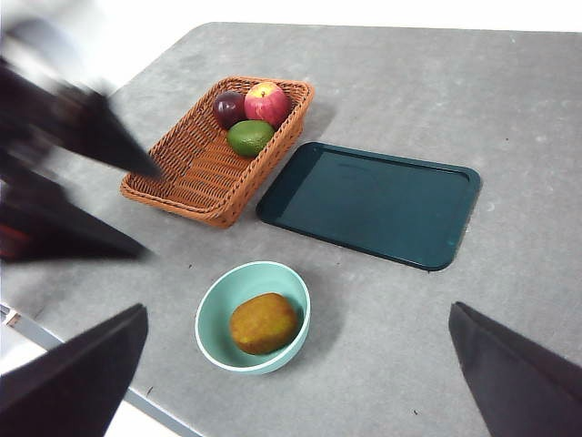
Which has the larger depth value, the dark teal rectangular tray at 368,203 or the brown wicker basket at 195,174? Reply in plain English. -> As for the dark teal rectangular tray at 368,203 and the brown wicker basket at 195,174, the farther away is the brown wicker basket.
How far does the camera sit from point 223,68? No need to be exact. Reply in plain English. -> The range from the camera to point 223,68 is 34 inches.
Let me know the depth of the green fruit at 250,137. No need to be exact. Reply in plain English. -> The camera's distance to the green fruit at 250,137 comes out to 24 inches.
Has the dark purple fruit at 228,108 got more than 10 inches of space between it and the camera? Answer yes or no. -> Yes.
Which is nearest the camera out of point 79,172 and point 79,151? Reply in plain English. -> Comparing point 79,172 and point 79,151, the smaller distance from the camera belongs to point 79,151.
